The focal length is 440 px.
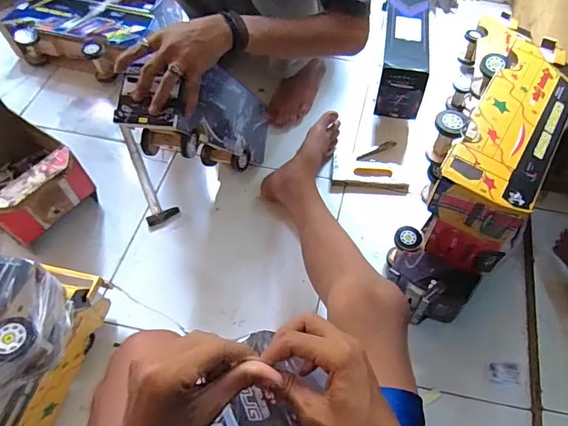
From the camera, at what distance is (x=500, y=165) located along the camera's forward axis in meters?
0.591

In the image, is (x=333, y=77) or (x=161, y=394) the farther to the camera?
(x=333, y=77)

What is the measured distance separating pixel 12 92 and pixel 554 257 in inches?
50.42

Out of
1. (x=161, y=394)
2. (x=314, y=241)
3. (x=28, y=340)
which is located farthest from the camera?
(x=314, y=241)

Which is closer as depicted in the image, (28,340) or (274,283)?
(28,340)

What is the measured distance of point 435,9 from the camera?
4.193 feet

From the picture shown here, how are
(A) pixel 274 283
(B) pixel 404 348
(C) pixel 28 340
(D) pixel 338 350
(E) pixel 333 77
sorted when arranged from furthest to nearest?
(E) pixel 333 77 > (A) pixel 274 283 > (C) pixel 28 340 > (B) pixel 404 348 > (D) pixel 338 350

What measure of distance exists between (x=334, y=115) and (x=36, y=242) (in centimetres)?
64.5

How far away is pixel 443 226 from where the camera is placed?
0.676 metres

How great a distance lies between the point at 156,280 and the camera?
90.6 centimetres

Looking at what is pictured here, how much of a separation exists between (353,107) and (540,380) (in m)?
0.716

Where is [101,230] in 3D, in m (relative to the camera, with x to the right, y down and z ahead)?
(-0.358, 0.033, 0.952)

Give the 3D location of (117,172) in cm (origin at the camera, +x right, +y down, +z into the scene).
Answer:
(-35.9, -9.2, 103.4)

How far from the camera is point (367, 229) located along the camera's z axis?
3.006ft

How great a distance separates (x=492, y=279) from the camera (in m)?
0.792

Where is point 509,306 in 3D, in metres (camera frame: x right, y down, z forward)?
(0.424, 0.176, 0.783)

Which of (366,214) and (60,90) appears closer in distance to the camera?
(366,214)

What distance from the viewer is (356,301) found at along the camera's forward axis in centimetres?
55.4

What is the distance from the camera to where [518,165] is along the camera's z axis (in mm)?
593

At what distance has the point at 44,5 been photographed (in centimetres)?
116.2

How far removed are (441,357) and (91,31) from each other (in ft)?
3.485

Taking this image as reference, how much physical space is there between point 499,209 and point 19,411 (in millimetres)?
697

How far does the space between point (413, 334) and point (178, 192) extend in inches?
22.45
